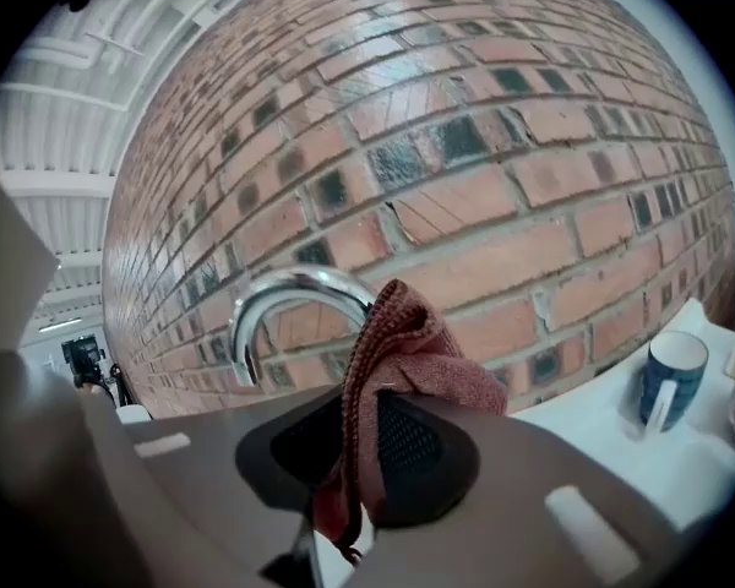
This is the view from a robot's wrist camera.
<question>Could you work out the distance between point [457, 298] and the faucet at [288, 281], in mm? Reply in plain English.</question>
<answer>The real-world distance between point [457, 298] and the faucet at [288, 281] is approximately 144 millimeters.</answer>
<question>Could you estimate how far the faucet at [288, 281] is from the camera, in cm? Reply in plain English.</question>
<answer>The faucet at [288, 281] has a depth from the camera of 10.4 centimeters.</answer>
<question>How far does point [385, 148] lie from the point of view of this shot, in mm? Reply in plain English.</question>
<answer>From the viewpoint of this photo, point [385, 148] is 157 millimeters away.</answer>
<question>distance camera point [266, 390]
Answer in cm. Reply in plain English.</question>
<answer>The distance from the camera to point [266, 390] is 25.1 centimeters.</answer>
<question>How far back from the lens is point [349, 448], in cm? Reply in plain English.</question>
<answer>In this image, the depth of point [349, 448] is roughly 8.4 centimeters.</answer>
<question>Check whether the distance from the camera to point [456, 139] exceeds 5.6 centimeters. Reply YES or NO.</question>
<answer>YES.</answer>
